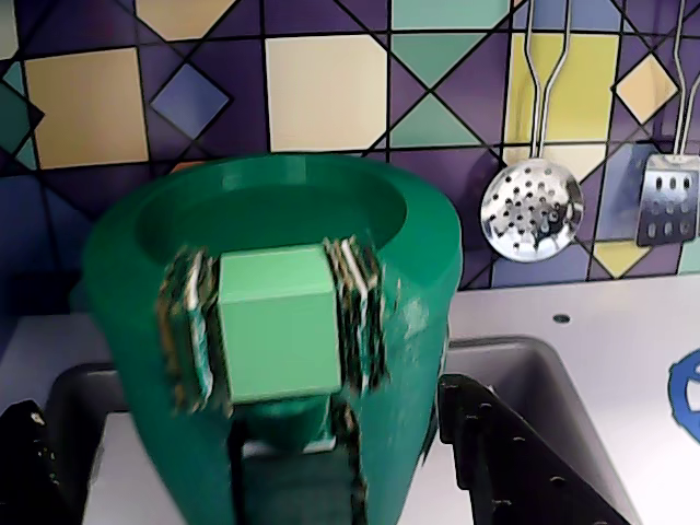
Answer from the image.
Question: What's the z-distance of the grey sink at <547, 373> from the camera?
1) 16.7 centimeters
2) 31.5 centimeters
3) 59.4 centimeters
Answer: 2)

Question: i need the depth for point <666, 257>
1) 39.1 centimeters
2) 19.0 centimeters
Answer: 1)

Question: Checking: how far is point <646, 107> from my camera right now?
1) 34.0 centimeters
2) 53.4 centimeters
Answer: 1)

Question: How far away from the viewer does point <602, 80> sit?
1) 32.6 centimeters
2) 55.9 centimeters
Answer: 1)

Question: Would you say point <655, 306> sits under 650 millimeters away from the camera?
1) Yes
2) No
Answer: 1)

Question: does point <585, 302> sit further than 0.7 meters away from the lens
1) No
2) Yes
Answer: 1)

